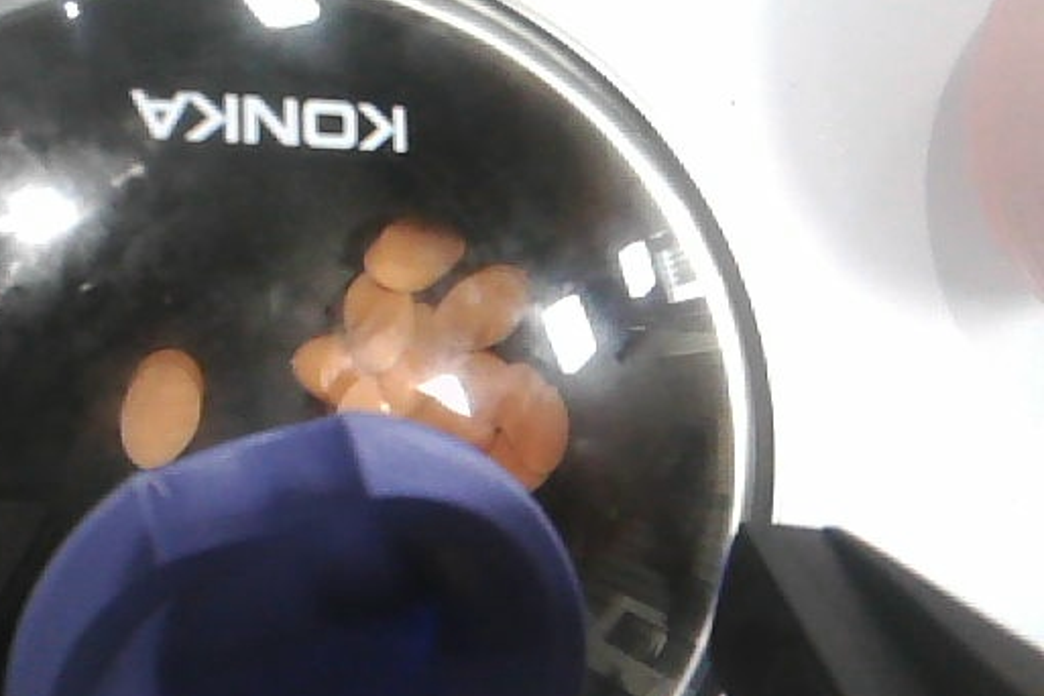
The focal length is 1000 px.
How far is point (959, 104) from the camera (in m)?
0.263
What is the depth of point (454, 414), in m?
0.233
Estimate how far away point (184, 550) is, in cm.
8.8
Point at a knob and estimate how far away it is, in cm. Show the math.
Location: (302, 648)
Edge pixels: (13, 651), (585, 651)
Span in the image = 585 - 13 = 572 px
Physical span: about 5.6 cm
Distance from the camera = focal length * physical span / span in the image = 1000 * 5.6 / 572 = 9.8 cm
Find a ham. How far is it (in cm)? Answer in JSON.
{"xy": [434, 344], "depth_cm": 23.3}
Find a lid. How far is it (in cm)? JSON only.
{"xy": [253, 218], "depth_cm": 22.8}
